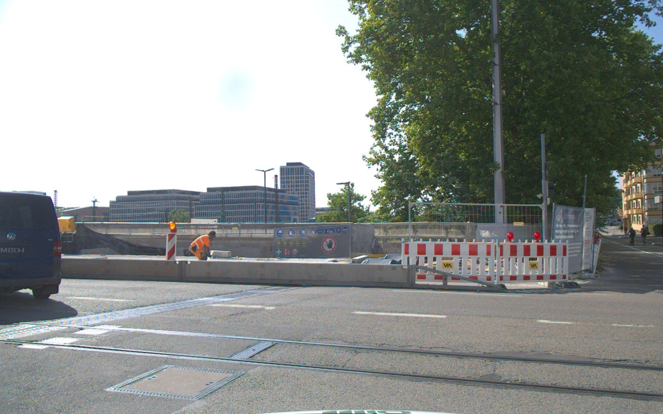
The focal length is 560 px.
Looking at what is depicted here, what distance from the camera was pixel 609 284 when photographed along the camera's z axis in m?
13.7

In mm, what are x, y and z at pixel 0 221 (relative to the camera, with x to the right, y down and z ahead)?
(-5584, 287, 9262)

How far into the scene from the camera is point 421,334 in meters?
7.22

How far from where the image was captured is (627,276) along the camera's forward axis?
16491mm

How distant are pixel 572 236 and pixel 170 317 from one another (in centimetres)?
1092

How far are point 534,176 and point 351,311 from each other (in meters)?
15.5

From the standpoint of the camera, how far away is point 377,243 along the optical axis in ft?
75.3

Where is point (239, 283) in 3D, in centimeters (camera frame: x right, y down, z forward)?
(-245, 190, 1403)

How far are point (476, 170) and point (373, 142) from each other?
8.28 m

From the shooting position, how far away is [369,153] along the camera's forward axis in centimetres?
2853

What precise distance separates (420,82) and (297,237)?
8231 millimetres

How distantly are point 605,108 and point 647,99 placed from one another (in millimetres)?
2615

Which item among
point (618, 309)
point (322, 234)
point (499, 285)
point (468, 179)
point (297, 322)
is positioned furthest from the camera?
point (468, 179)

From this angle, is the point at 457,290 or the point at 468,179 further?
the point at 468,179

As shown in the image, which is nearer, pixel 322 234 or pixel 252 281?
pixel 252 281

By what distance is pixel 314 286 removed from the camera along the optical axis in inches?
520

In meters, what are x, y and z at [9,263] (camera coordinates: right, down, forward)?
(-5.43, 0.94, 9.24)

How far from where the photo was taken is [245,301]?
34.2ft

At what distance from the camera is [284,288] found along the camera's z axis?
42.1 ft

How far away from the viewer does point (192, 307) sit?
964 cm

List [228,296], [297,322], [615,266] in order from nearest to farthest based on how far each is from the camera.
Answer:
[297,322] → [228,296] → [615,266]

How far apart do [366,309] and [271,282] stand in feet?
16.3

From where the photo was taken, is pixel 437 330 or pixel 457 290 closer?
pixel 437 330
